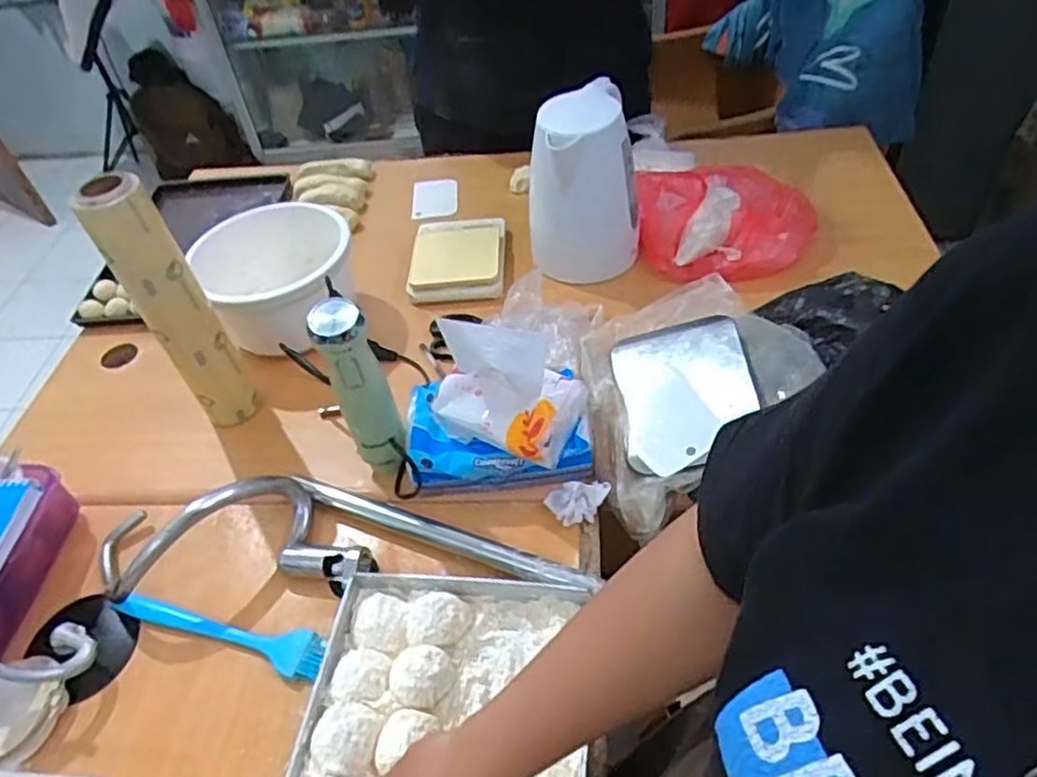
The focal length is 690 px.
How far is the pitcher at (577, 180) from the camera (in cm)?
93.2
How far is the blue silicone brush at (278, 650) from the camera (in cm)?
64.9
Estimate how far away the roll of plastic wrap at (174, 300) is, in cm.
74.0
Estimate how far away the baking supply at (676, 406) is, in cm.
72.5
